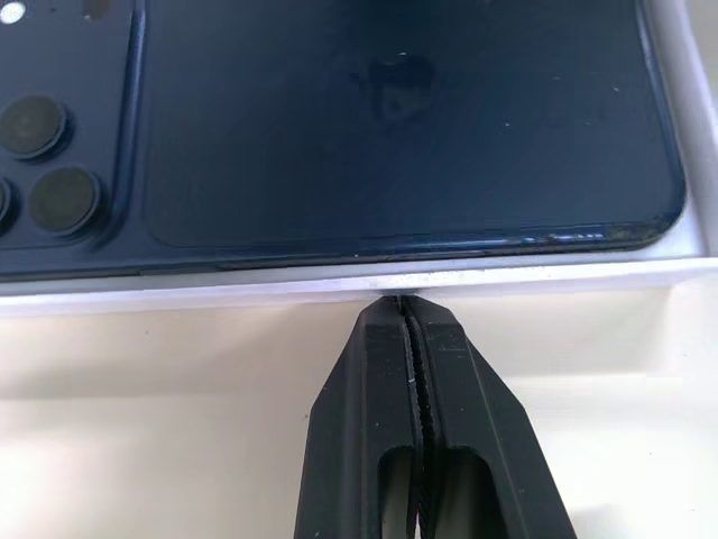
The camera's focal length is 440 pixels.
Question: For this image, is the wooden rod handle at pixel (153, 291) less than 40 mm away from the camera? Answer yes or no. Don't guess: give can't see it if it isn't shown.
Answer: can't see it

